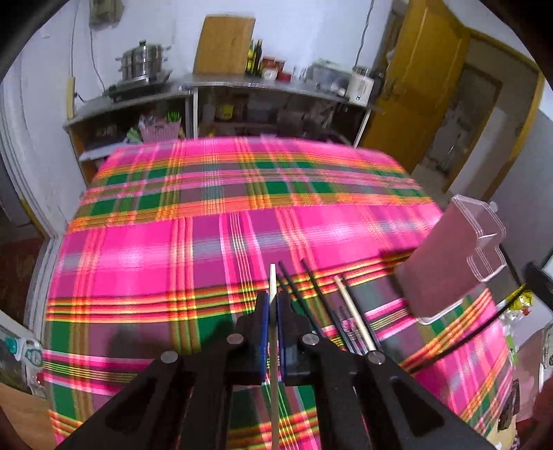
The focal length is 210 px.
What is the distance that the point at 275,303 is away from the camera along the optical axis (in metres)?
0.114

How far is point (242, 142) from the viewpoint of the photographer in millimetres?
420

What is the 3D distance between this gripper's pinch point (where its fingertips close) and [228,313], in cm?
8.9

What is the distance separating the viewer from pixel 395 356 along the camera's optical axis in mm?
190

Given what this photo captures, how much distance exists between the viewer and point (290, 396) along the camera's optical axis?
158 mm

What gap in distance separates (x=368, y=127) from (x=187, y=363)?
5.244 feet

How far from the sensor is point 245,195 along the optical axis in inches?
12.11

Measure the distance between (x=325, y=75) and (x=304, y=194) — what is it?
1.248m

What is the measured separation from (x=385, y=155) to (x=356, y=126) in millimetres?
862

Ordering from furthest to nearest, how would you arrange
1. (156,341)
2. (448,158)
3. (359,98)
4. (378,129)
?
(448,158)
(378,129)
(359,98)
(156,341)

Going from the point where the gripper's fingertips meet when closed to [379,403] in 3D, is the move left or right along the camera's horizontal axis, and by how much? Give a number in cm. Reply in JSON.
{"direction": "right", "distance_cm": 3.3}

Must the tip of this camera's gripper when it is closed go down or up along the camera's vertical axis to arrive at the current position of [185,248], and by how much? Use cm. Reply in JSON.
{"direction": "up", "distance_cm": 2.8}

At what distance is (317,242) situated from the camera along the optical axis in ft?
0.899

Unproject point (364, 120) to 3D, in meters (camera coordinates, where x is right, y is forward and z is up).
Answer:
(0.575, 1.112, 0.774)

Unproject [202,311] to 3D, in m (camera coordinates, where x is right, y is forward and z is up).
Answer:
(-0.071, 0.195, -0.068)

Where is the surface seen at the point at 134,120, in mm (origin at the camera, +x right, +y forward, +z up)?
(-754, 820, 656)

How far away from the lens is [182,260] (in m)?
0.224

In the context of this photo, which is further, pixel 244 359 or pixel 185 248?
pixel 185 248

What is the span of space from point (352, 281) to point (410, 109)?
166.3cm

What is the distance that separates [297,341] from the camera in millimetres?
79

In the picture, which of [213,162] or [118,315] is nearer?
[118,315]

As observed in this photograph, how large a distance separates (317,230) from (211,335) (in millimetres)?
191

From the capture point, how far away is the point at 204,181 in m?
0.316

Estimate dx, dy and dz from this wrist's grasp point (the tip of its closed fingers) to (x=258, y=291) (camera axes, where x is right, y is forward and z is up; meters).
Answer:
(-0.017, 0.090, -0.018)

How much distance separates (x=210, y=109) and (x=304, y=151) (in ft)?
3.357

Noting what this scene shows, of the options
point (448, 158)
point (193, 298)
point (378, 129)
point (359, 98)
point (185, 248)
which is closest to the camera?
point (193, 298)

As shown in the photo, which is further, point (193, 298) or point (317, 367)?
point (193, 298)
